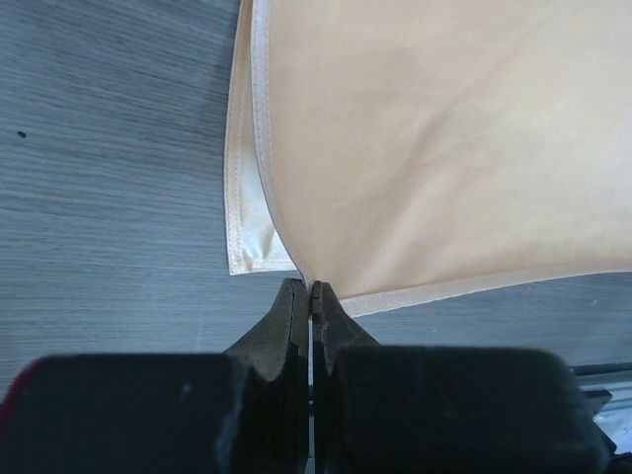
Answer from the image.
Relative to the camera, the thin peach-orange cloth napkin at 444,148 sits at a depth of 0.220 meters.
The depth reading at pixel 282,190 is 0.196 meters.
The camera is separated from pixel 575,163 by 0.263 meters.
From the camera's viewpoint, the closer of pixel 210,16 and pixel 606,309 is pixel 210,16.
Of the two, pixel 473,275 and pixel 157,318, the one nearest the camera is pixel 157,318.
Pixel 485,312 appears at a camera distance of 0.333 meters.
